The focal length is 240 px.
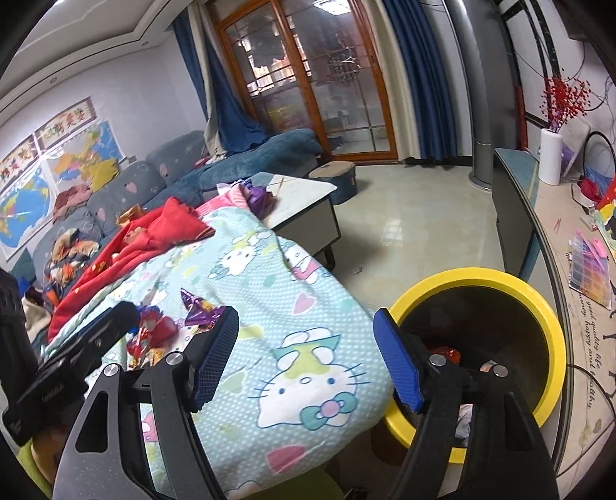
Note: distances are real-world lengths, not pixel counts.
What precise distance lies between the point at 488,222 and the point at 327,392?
1.377 meters

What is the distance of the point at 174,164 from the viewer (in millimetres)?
2451

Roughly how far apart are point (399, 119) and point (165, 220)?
6.044 feet

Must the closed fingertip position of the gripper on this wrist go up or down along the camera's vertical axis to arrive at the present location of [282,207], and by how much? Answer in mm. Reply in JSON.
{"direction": "up", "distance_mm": 202}

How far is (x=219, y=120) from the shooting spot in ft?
7.284

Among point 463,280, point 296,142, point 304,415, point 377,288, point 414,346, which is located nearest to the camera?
point 414,346

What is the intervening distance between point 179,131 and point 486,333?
3.744m

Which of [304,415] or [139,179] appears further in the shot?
[139,179]

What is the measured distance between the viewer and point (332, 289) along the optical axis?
0.284 meters

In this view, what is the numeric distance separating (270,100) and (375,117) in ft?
4.067

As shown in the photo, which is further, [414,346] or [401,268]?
[401,268]

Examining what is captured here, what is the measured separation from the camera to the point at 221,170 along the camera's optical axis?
189.0cm

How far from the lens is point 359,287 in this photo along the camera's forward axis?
1019 millimetres

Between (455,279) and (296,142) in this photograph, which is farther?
(296,142)

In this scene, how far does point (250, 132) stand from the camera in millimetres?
2346

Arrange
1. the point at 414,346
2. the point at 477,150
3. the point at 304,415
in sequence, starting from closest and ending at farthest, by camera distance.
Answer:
1. the point at 414,346
2. the point at 304,415
3. the point at 477,150

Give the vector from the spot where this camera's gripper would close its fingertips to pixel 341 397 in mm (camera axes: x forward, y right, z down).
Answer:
(48, 29, 90)

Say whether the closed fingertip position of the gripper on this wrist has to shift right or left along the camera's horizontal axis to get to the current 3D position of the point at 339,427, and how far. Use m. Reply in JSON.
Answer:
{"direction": "right", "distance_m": 0.027}

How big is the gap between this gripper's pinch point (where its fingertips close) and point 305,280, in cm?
18.8

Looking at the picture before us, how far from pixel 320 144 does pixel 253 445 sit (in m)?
2.610

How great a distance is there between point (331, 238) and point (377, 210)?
587mm

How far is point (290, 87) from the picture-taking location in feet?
6.938

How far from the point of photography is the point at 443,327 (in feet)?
1.126

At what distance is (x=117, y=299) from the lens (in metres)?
0.441

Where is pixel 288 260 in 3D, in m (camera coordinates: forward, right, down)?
(0.358, -0.028, 0.013)

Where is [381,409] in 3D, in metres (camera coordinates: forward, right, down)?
(0.181, 0.071, 0.150)

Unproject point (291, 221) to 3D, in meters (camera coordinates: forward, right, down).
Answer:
(0.866, -0.054, -0.112)
